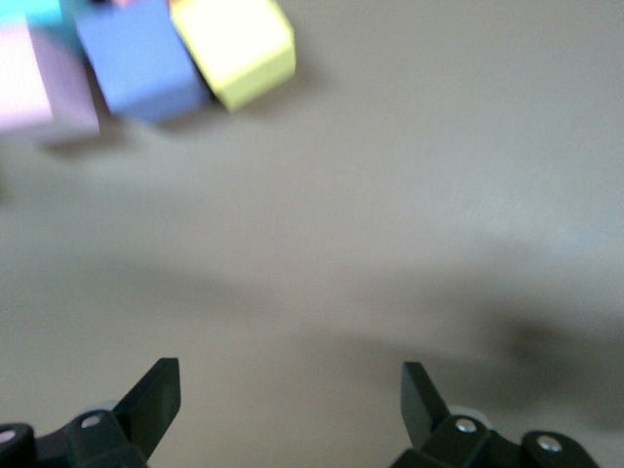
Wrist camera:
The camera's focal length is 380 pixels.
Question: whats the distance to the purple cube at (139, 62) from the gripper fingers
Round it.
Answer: 0.23 metres

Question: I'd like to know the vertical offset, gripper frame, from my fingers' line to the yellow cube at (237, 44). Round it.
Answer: 0.18 metres up

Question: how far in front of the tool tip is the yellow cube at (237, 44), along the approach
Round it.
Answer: 0.10 metres

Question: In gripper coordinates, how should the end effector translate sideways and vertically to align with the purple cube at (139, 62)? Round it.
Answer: 0.11 metres left, 0.17 metres up

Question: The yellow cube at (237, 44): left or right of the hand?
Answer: left

